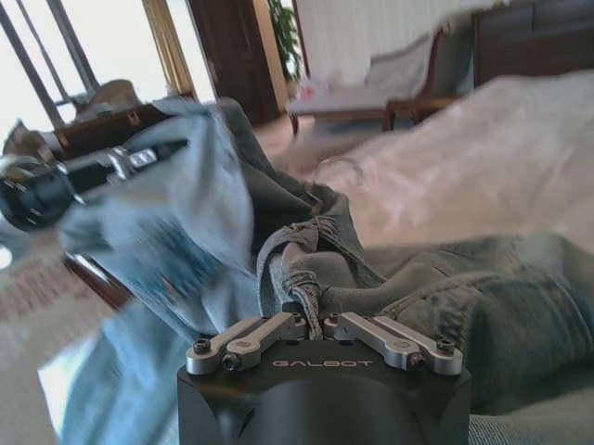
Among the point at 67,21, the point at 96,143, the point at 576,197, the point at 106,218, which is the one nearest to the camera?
the point at 106,218

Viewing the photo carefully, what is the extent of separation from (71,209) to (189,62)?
4.856m

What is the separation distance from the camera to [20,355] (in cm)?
164.1

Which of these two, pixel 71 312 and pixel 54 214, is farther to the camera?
pixel 71 312

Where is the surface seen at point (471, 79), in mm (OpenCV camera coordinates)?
(1521, -1247, 3077)

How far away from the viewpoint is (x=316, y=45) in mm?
4270

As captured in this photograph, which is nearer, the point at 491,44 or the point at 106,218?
the point at 106,218

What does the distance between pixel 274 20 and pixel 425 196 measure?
4892mm

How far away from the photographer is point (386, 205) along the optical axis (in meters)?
0.741

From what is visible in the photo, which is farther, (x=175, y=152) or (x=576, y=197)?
(x=576, y=197)

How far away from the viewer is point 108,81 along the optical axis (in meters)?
4.021

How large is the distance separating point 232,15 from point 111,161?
4922 millimetres

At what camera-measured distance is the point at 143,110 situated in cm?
276.6

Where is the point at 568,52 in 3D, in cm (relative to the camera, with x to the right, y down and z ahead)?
(183.7, -115.3, 240.0)

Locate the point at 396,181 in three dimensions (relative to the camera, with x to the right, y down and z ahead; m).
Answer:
(0.232, -0.098, 0.811)

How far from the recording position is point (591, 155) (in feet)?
2.324

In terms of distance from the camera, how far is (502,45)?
8.616ft

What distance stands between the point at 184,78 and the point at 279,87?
4.274 ft

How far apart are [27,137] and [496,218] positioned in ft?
13.327

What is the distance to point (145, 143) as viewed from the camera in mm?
366

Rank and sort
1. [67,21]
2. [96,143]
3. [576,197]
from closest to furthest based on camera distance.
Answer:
[576,197], [96,143], [67,21]

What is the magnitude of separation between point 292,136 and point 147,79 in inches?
78.92

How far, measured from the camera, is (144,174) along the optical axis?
35.9 centimetres
